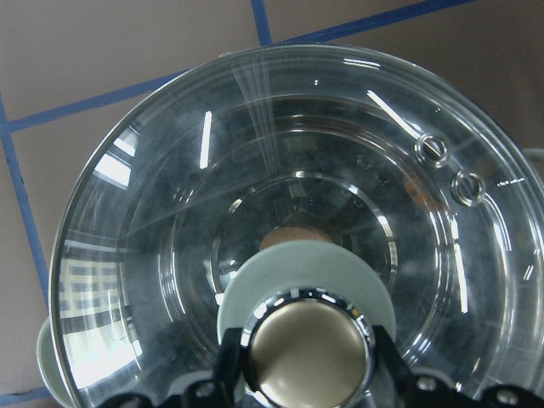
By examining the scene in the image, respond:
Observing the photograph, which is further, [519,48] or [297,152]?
[519,48]

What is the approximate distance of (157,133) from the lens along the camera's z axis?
0.21 meters

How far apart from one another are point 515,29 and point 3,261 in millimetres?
470

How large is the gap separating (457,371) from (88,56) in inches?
14.16

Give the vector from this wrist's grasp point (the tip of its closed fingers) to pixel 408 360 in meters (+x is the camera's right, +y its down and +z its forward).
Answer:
(0.074, 0.043, 0.093)

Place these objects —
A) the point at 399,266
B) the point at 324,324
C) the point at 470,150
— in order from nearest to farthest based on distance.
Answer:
the point at 324,324 → the point at 470,150 → the point at 399,266

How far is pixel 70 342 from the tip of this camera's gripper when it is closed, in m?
0.12

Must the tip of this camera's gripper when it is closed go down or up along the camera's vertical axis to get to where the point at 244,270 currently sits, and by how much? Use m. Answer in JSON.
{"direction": "up", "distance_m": 0.032}

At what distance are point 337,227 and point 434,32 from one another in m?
0.17

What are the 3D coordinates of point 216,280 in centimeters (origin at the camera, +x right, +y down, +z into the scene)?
(-4.3, 5.6, 27.9)

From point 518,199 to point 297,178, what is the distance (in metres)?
0.13

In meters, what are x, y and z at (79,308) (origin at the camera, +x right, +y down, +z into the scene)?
(-0.101, 0.055, 0.200)

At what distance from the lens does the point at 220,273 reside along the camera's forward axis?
280 millimetres

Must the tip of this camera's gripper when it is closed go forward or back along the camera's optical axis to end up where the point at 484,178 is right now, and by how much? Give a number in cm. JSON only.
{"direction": "forward", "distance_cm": 3.6}

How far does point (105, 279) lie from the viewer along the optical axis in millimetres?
215

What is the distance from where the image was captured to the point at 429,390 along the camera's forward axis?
4.20 inches

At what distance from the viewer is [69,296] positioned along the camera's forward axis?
0.20m

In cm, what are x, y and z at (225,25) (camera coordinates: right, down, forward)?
(-4.2, -14.3, 32.1)

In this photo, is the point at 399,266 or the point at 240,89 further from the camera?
the point at 399,266

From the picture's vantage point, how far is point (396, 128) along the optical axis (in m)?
0.21

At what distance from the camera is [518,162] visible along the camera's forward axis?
0.593 feet

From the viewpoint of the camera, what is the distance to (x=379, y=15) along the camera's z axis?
0.31 metres

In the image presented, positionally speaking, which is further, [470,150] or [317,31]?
[317,31]

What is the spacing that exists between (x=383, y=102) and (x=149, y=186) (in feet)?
0.46

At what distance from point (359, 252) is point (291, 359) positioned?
0.504 ft

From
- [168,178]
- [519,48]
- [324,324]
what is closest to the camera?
[324,324]

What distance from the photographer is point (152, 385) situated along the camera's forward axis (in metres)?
0.22
